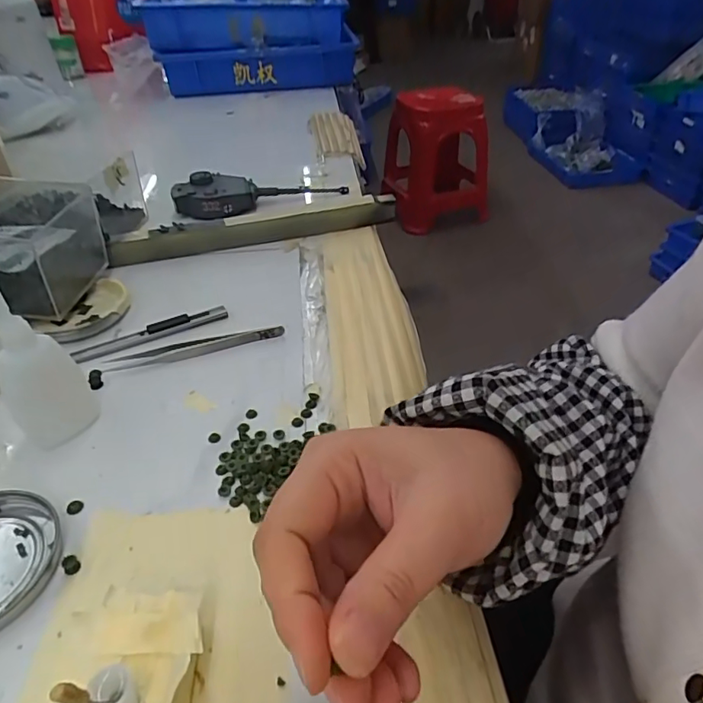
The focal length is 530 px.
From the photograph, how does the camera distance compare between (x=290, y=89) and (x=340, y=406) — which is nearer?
(x=340, y=406)

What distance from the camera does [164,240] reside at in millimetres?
490

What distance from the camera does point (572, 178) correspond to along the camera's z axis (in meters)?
2.465

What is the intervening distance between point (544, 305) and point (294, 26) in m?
1.471

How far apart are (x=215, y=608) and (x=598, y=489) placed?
0.602 feet

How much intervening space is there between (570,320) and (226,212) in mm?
1768

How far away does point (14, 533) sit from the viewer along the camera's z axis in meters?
0.276

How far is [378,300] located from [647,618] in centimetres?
28.1

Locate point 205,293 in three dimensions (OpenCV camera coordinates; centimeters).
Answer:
(-13.0, -5.1, 47.3)

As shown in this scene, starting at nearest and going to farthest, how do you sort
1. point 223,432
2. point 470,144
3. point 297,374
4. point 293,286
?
point 223,432, point 297,374, point 293,286, point 470,144

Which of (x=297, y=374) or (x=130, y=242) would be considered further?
(x=130, y=242)

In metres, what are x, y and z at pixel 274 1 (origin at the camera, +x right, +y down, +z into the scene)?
(-0.122, -0.558, 0.847)

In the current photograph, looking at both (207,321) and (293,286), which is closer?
(207,321)

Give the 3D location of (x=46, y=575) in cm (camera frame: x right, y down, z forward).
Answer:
(-14.8, 10.9, 25.8)

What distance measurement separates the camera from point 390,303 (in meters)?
0.434

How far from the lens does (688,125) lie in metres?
2.210

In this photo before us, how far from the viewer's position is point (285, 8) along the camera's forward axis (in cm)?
88.9

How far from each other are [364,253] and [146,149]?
745 millimetres

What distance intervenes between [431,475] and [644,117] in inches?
110.16

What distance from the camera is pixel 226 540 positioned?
27.2 centimetres

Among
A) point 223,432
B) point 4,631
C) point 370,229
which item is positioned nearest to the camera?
point 4,631

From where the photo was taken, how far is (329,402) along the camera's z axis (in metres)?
0.345

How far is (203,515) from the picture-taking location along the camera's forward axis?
0.934 ft
